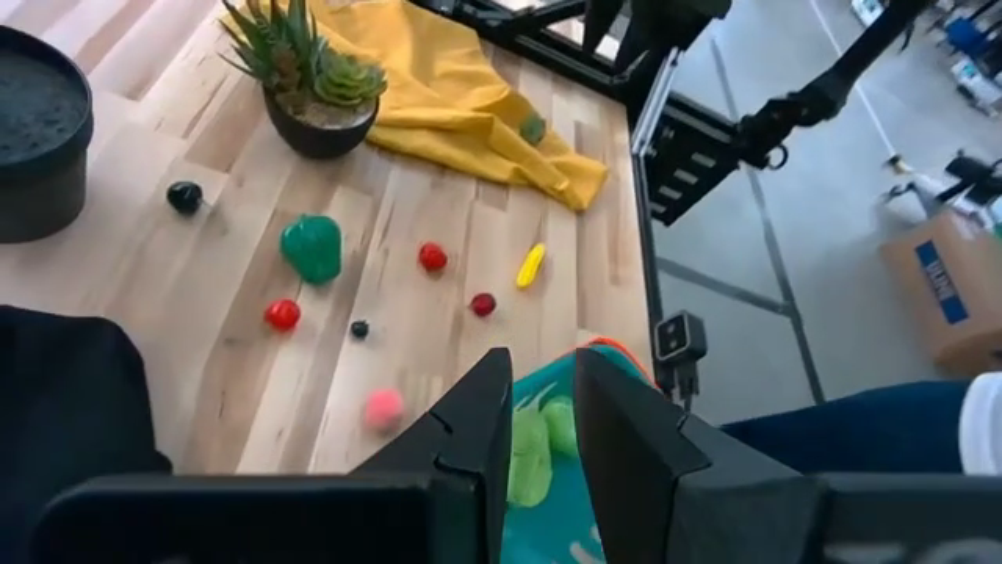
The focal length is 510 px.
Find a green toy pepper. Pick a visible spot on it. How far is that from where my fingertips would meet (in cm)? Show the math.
Where the fingertips would meet: pixel (551, 375), depth ~ 11.0 cm
Green toy pepper: pixel (310, 235), depth ~ 40.0 cm
Forward = object depth - fingertip depth = 40.0 - 11.0 = 29.0 cm
Right of the fingertips ~ -16.3 cm
Down from the fingertips ~ -5.9 cm
Distance = sqrt(forward**2 + right**2 + down**2) = sqrt(29.0**2 + (-16.3)**2 + (-5.9)**2) = 33.8 cm
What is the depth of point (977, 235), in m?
2.72
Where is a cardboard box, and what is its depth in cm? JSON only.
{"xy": [944, 257], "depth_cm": 267.8}
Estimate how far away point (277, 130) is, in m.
0.47
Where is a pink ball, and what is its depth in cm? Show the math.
Pixel: (384, 406)
Edges: (383, 389), (383, 431)
Span in pixels = 431 - 389 = 42 px
Real span ~ 3.1 cm
Depth = focal length * real span / span in pixels = 510 * 3.1 / 42 = 37.6 cm
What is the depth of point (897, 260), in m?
2.89
